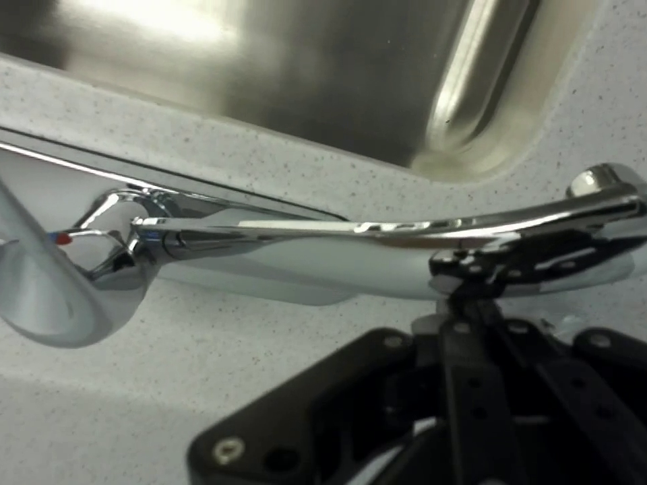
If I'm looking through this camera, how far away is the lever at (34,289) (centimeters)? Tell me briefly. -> That's 18.1 centimetres.
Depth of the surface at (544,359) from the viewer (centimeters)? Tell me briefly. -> Depth: 10.5 centimetres.
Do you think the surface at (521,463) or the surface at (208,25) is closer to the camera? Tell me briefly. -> The closer one is the surface at (521,463).
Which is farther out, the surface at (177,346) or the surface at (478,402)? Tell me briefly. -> It's the surface at (177,346).
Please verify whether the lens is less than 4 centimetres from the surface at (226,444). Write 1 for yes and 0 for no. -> 0
